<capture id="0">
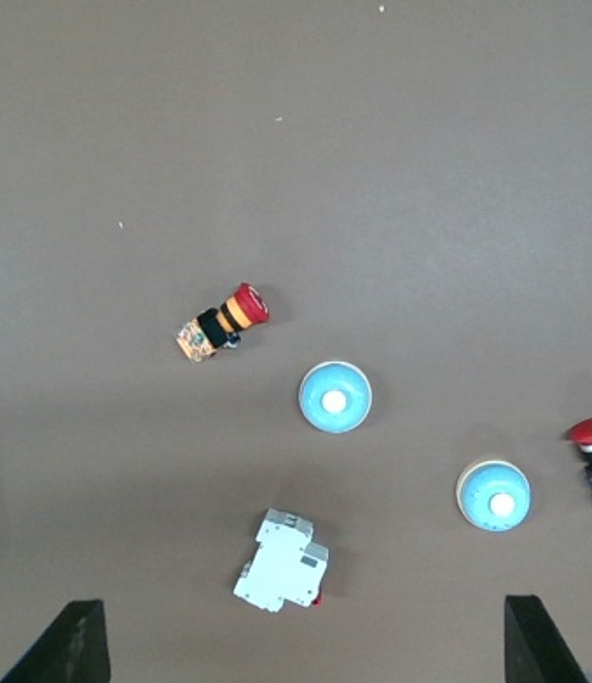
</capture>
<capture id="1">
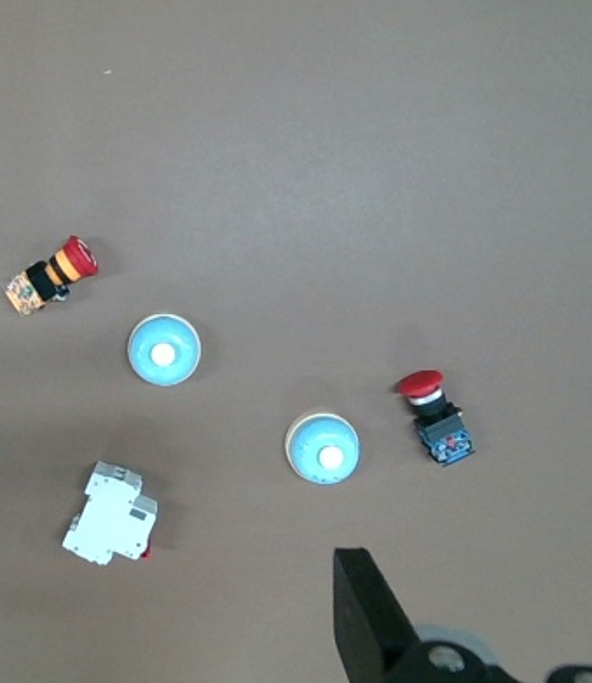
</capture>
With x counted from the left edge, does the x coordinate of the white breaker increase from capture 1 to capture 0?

yes

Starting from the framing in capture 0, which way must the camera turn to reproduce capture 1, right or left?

right

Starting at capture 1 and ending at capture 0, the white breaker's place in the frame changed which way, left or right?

right

